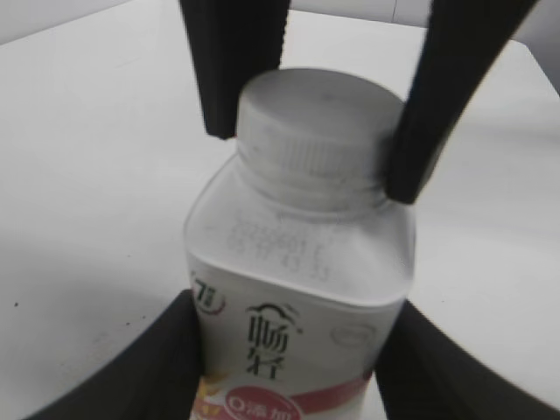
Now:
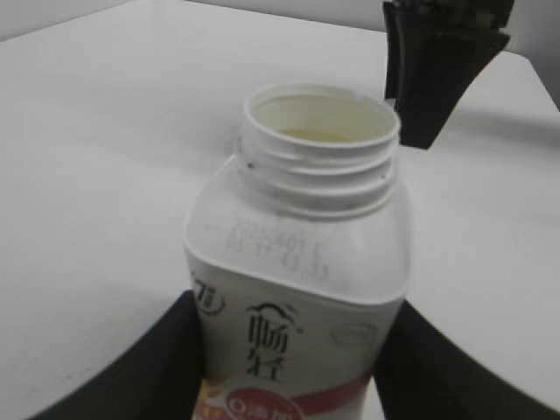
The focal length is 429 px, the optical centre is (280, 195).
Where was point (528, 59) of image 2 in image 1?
[528, 49]
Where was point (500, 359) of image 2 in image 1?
[511, 305]
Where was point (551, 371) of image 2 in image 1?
[557, 315]
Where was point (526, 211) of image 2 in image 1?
[530, 183]
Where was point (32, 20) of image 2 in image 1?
[50, 17]
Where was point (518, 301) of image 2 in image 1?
[525, 259]
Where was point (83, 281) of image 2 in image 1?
[135, 247]
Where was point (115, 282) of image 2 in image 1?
[164, 247]
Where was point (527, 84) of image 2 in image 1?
[527, 69]
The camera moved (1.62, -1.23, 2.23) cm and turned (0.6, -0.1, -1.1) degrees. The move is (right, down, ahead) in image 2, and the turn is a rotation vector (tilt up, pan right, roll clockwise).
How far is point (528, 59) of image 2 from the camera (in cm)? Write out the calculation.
Same point in image 1: (528, 49)
Lens distortion: small
Corrected for the turn = (528, 49) rotated by (-0.6, 0.1, 1.1) degrees = (531, 59)
Disparity in x = 531 - 528 = 3 px, too small to triangulate
Depth ≈ 60.3 cm
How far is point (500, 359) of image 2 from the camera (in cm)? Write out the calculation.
Same point in image 1: (511, 305)
Lens distortion: small
Corrected for the turn = (511, 305) rotated by (-0.6, 0.1, 1.1) degrees = (510, 314)
Disparity in y = 314 - 359 = -45 px
Pixels from centre = 314 - 195 = 119 px
Depth = (focal length * move down - pixels from centre * move ahead) / disparity = (429 * (-1.23) - 119 * 2.23) / (-45) = (-527.67 - 265.37) / (-45) = -793.04 / (-45) = 17.6 cm
